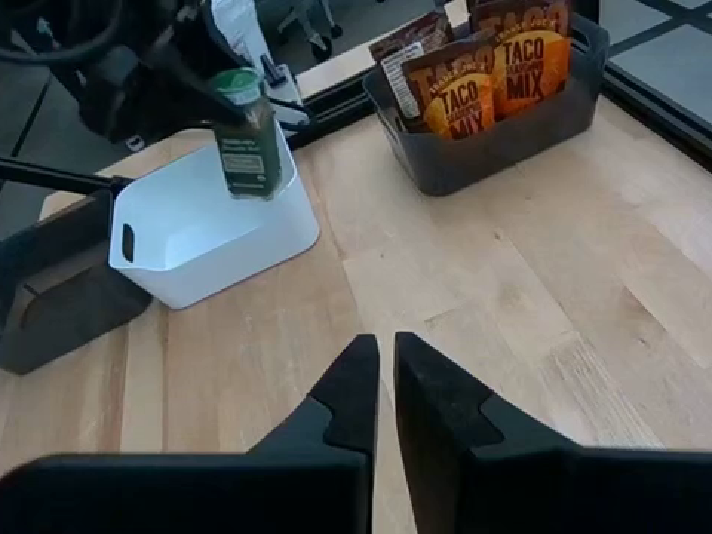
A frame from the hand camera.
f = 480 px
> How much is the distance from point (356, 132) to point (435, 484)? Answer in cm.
54.4 centimetres.
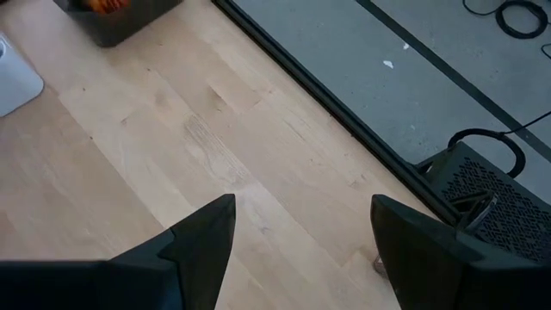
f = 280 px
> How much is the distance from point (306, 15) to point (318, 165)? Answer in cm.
142.5 centimetres.
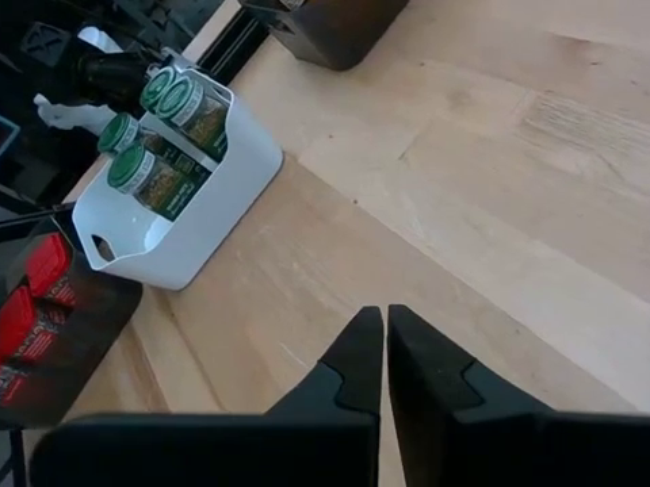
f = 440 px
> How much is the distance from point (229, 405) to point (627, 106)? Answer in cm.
34.4 centimetres.
